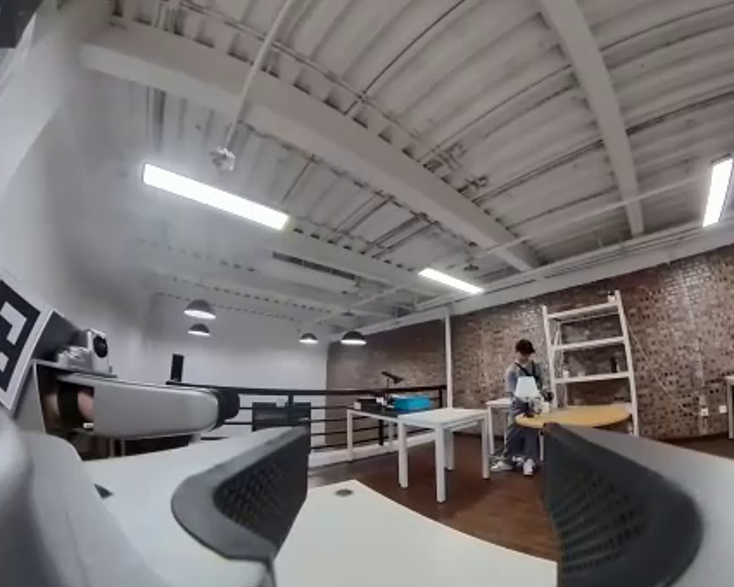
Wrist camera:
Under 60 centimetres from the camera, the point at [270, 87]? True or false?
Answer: false
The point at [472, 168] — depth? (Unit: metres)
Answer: about 2.198 metres
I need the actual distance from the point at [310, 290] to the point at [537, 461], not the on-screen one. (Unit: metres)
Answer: about 4.894 metres
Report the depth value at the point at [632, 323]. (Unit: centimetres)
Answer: about 236.5 centimetres
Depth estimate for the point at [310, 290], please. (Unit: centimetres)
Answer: about 543.3 centimetres
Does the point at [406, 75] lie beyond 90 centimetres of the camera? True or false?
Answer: true
